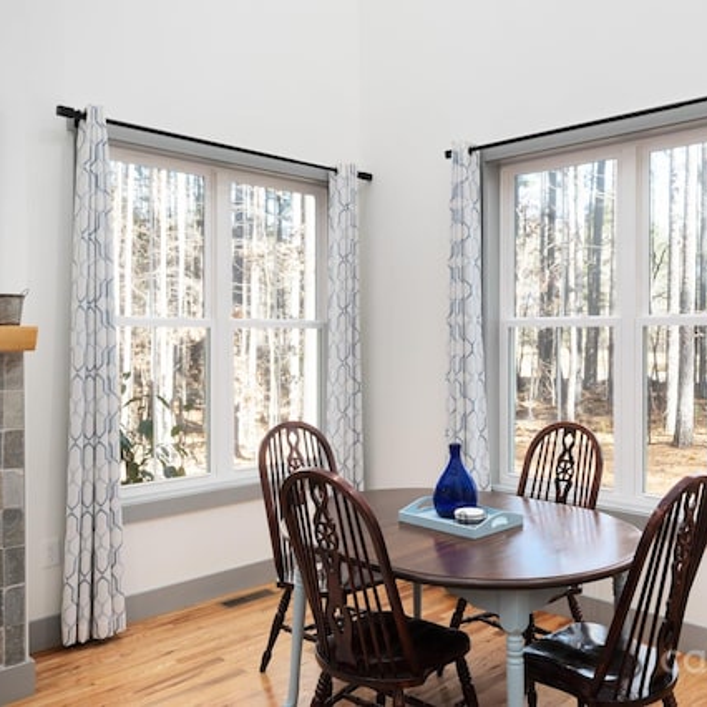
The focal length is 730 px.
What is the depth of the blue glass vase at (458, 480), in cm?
256.3
